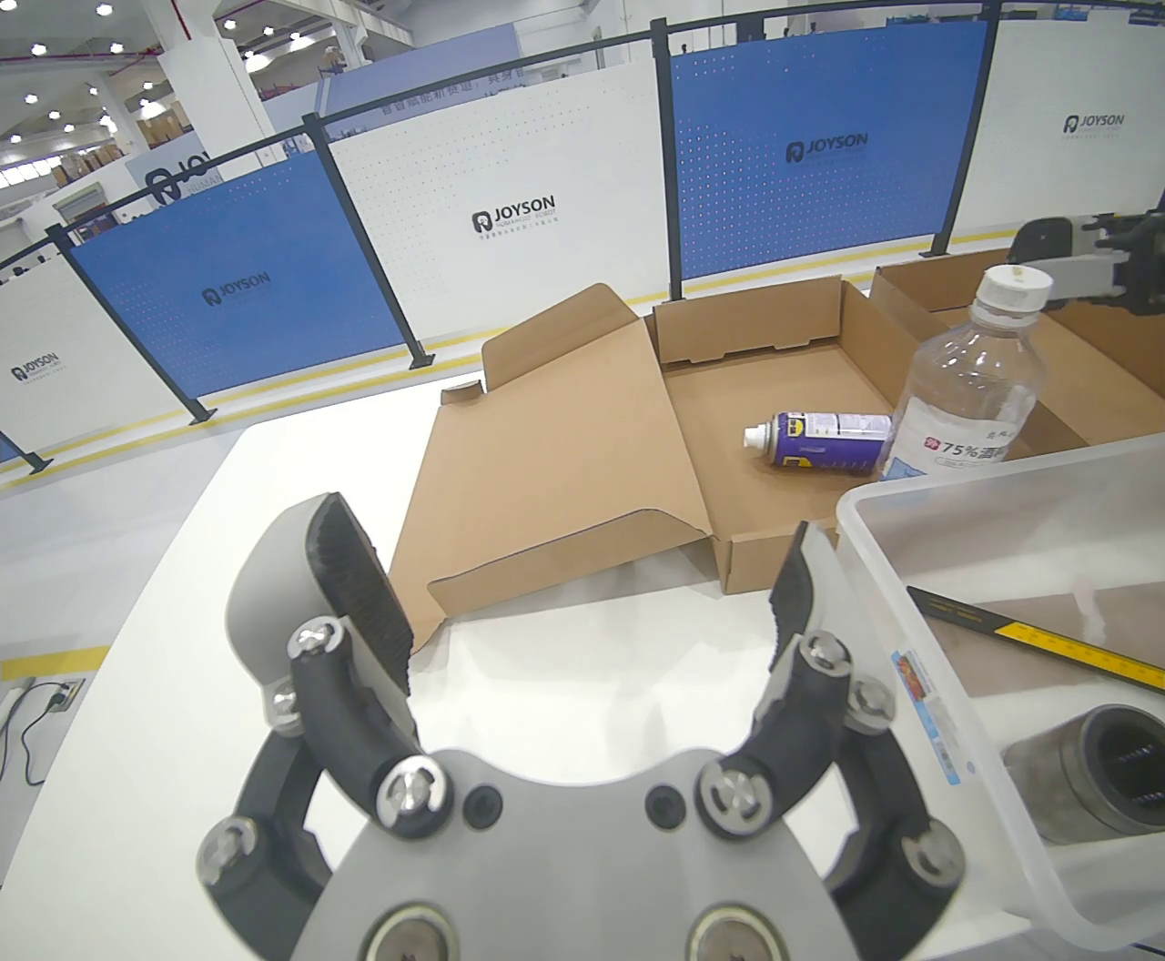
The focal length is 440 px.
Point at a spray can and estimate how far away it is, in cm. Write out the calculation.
Position in the image: (820, 439)
Edge pixels: (815, 469), (817, 413)
Size in pixels = √((817 - 815)² + (469 - 413)²) = 56 px
Physical size ≈ 4.5 cm
Distance from the camera = focal length · physical size / size in pixels = 440 · 4.5 / 56 = 35.4 cm
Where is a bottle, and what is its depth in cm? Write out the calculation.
Position in the image: (970, 400)
Edge pixels: (913, 359), (1036, 402)
Size in pixels = √((1036 - 913)² + (402 - 359)²) = 130 px
Physical size ≈ 6.5 cm
Distance from the camera = focal length · physical size / size in pixels = 440 · 6.5 / 130 = 22.0 cm
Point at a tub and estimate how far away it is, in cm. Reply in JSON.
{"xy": [910, 510], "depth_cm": 23.4}
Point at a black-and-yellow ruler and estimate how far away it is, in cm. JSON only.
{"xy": [1028, 636], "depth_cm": 24.3}
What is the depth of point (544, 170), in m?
1.925
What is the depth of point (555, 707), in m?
0.284
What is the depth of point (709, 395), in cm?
46.3
